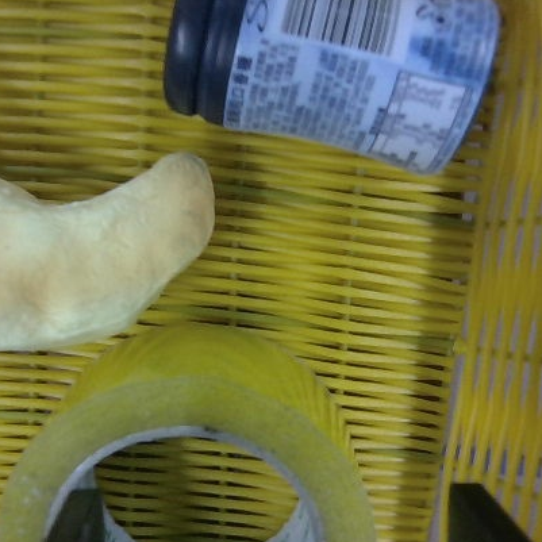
From the fingertips, the distance to the roll at column 218, row 383 comes to 3.4 centimetres.
